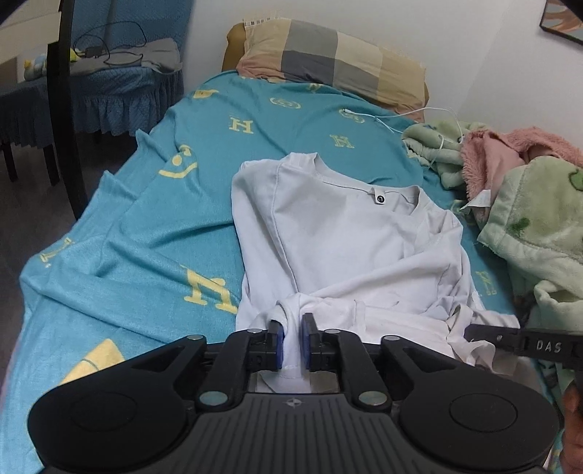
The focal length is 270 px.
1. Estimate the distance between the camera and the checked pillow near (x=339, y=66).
About 71.6 centimeters.
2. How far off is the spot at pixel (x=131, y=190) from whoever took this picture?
About 25.3 centimeters.
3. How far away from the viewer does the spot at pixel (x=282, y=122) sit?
About 47.2 centimeters.
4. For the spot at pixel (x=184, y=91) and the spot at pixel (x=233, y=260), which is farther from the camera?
The spot at pixel (x=184, y=91).
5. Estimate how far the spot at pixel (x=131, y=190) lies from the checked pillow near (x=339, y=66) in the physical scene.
About 78.0 centimeters.
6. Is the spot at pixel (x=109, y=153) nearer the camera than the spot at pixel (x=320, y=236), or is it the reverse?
The spot at pixel (x=320, y=236).
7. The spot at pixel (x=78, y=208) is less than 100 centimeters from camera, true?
Yes.
